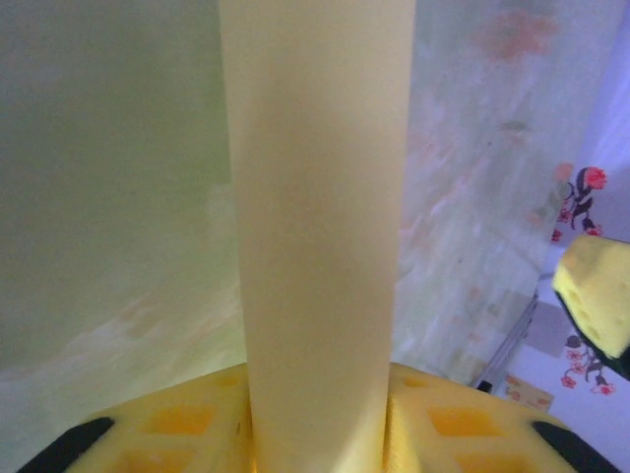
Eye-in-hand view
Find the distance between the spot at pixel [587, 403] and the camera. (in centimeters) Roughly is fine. 59 centimeters
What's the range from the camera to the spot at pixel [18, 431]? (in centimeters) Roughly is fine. 7 centimeters
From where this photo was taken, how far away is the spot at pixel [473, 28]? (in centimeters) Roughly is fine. 16 centimeters
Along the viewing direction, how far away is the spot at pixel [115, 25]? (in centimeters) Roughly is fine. 6 centimeters
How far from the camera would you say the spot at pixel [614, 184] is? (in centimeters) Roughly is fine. 49 centimeters
